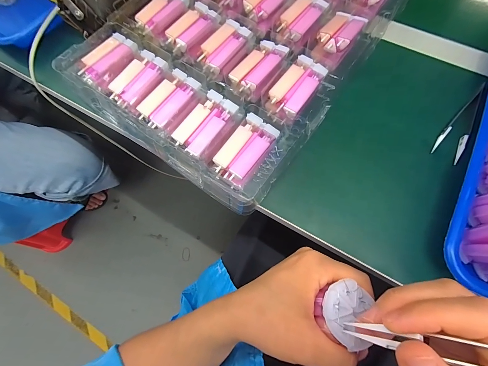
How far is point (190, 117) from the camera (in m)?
0.258
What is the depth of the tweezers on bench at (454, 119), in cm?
28.2
